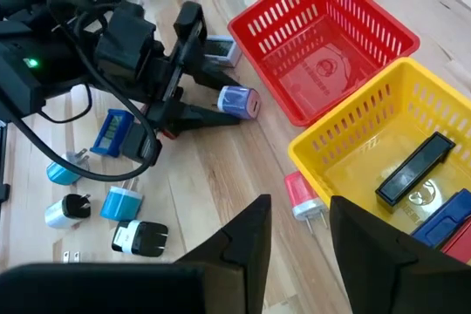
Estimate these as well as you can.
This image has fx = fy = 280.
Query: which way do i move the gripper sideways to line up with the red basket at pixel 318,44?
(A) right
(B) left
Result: (A)
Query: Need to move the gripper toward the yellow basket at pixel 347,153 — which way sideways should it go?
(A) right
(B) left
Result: (A)
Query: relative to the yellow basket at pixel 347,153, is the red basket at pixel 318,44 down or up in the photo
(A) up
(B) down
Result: (A)
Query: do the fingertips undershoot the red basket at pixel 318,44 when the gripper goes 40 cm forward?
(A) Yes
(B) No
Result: (B)
